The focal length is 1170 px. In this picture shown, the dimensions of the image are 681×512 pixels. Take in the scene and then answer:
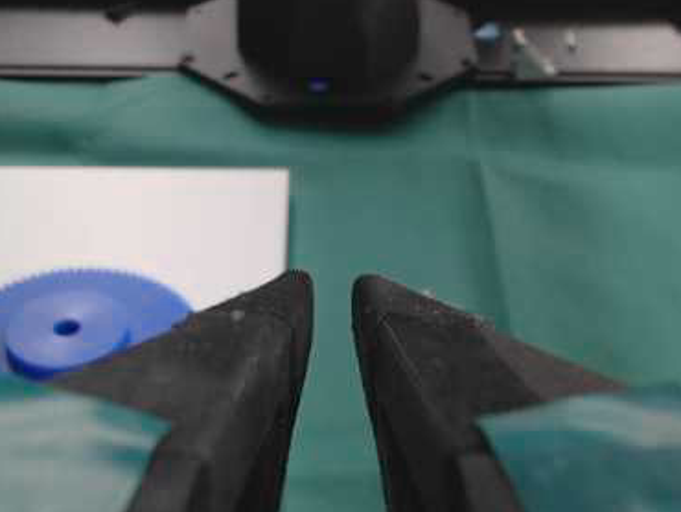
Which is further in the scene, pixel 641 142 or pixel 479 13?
pixel 479 13

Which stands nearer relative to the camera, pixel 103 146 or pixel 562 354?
pixel 562 354

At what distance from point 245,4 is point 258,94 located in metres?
0.069

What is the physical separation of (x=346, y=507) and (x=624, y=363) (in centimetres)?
15.7

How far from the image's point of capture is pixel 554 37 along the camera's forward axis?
0.843 metres

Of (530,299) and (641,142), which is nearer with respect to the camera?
(530,299)

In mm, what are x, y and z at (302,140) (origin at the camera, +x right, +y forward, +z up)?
(-23, 704, 69)

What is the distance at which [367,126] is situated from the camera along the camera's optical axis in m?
0.719

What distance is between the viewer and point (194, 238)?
0.614 meters

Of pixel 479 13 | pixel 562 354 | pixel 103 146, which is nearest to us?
pixel 562 354

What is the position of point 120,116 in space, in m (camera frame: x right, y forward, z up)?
(-0.137, 0.724, 0.086)

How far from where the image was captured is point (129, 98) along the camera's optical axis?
74.2 centimetres

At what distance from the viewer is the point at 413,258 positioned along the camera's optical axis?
604 millimetres

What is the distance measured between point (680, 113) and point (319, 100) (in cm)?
22.0

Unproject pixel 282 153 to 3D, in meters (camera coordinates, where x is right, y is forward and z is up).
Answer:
(-0.034, 0.690, 0.060)

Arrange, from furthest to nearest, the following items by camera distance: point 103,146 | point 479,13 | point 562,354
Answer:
point 479,13 → point 103,146 → point 562,354

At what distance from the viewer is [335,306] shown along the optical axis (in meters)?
0.568

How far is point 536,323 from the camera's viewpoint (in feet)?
1.842

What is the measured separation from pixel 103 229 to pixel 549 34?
387 millimetres

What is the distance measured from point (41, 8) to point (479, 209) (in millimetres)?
422

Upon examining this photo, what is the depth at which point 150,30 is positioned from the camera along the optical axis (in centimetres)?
85.7

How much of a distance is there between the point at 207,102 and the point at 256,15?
0.213 feet

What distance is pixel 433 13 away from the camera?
827 mm
